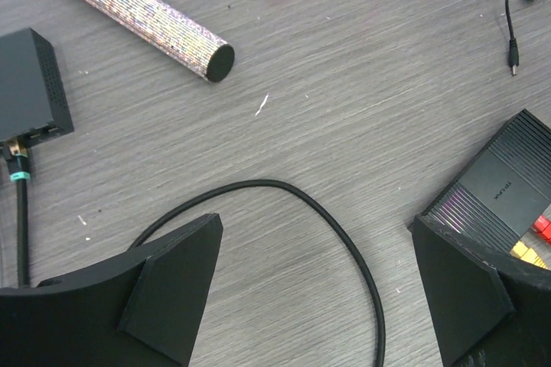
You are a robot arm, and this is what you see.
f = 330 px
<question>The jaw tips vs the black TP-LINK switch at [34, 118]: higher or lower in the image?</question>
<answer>In the image, the jaw tips appear lower than the black TP-LINK switch at [34, 118].</answer>
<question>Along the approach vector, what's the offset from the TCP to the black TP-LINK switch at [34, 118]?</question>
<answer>14.1 cm from the fingertips.</answer>
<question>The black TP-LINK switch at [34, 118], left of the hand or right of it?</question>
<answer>Left, I think.</answer>
